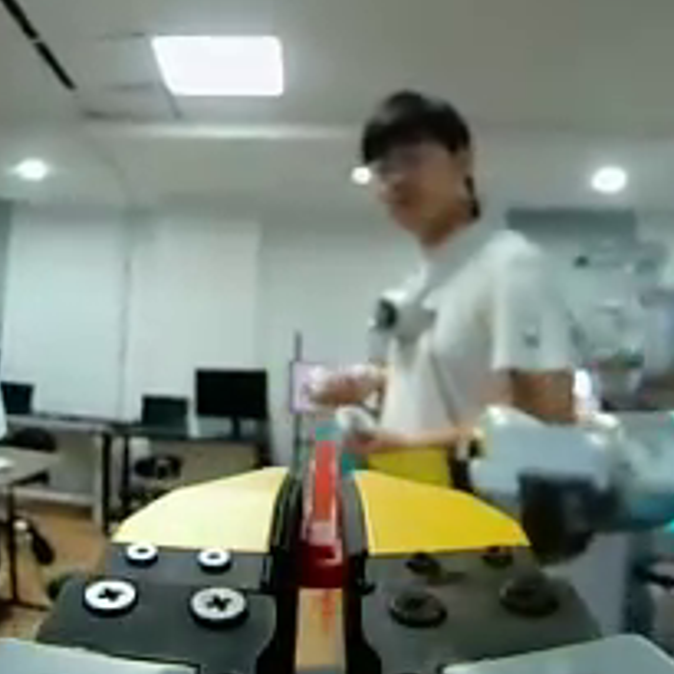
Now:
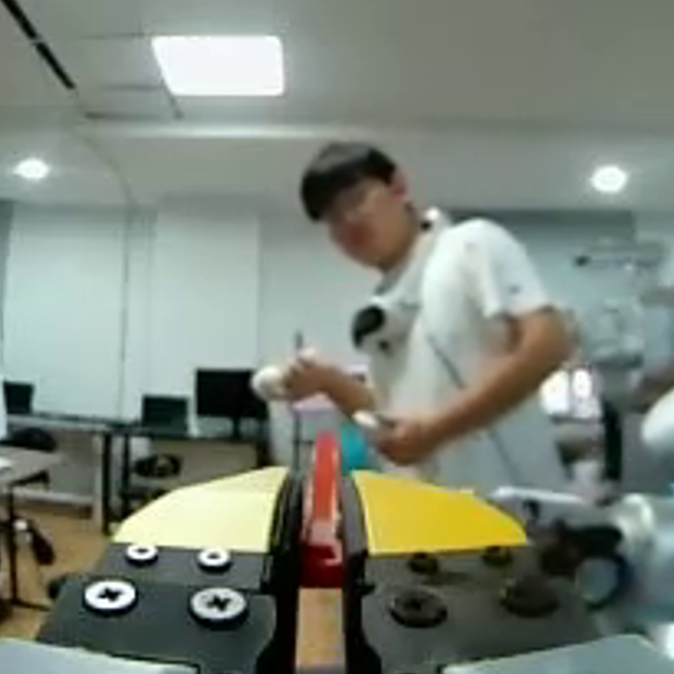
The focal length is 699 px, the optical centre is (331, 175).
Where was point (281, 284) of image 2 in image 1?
[280, 284]
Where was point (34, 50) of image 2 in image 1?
[34, 51]
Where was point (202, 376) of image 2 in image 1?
[201, 376]
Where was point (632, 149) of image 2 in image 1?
[633, 150]
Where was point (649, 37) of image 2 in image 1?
[649, 38]
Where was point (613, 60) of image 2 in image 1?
[612, 61]
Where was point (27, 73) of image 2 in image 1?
[28, 74]
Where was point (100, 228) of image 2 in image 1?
[100, 229]
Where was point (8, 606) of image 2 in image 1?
[7, 606]
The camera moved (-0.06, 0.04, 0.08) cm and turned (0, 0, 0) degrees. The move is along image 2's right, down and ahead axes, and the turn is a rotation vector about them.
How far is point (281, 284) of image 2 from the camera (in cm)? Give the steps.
Match in image 1: (280, 284)
Lens distortion: small
Corrected for the turn = (280, 284) rotated by (0, 0, 0) degrees = (280, 284)
Disparity in x = 280 − 281 = -1 px, too small to triangulate
Estimated depth ≈ 530.9 cm
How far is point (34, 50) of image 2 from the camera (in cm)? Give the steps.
Match in image 1: (34, 51)
Lens distortion: too large to triangulate
Estimated depth ≈ 317.1 cm
